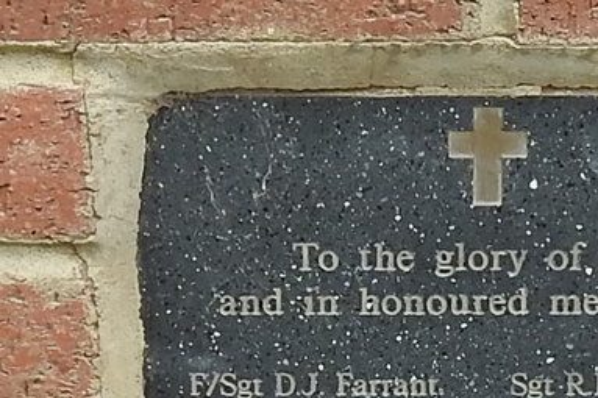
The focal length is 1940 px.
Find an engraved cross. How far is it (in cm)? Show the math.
Position in the image: (487, 153)
Opposite edges: (486, 206), (487, 110)
Apparent size = sqrt((487 - 486)**2 + (206 - 110)**2) = 96 px
Actual size ~ 4.2 cm
Distance = focal length * actual size / apparent size = 1940 * 4.2 / 96 = 84.9 cm
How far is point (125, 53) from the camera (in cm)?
81.9
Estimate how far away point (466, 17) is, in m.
0.813
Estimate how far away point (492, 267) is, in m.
0.847
